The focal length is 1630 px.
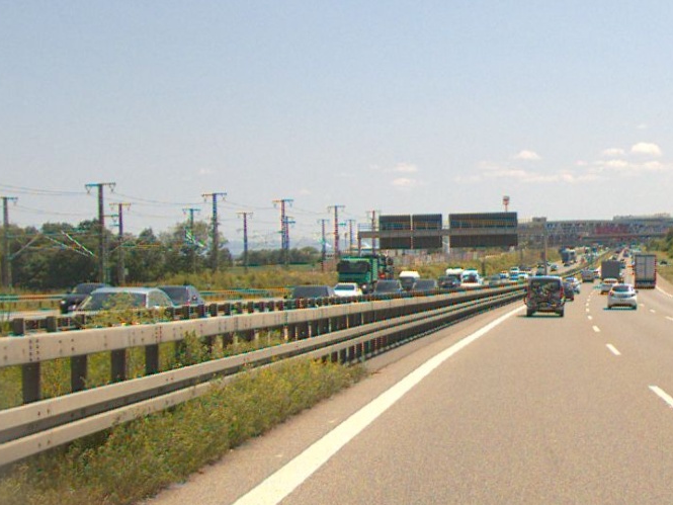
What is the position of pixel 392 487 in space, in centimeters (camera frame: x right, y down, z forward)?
(42, 170, 1246)

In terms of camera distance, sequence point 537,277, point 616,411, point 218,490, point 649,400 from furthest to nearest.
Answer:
point 537,277, point 649,400, point 616,411, point 218,490

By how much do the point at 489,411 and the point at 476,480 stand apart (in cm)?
685

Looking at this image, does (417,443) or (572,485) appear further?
(417,443)

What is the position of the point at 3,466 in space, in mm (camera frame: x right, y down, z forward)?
(-1976, 1221, 10127)

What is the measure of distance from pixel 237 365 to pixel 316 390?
113 inches

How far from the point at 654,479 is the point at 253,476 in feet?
10.7

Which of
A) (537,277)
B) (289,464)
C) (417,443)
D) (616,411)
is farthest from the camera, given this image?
(537,277)

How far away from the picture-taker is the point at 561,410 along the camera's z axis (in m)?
20.3

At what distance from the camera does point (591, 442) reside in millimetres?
16125

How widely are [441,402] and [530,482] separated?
8818 mm

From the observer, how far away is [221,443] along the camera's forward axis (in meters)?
14.4

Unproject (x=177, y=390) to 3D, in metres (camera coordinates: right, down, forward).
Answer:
(-1.45, 1.22, 15.43)

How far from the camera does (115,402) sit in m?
13.2

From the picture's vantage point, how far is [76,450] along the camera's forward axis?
38.0 ft

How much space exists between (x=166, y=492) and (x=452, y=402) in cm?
990

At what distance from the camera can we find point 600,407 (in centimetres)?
2074

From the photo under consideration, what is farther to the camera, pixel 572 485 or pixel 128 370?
pixel 128 370

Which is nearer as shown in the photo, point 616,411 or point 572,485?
point 572,485

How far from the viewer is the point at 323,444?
52.0 ft

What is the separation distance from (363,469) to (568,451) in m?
2.39

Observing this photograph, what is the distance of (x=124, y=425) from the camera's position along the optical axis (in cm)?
1282

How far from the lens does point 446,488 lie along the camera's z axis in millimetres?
12621
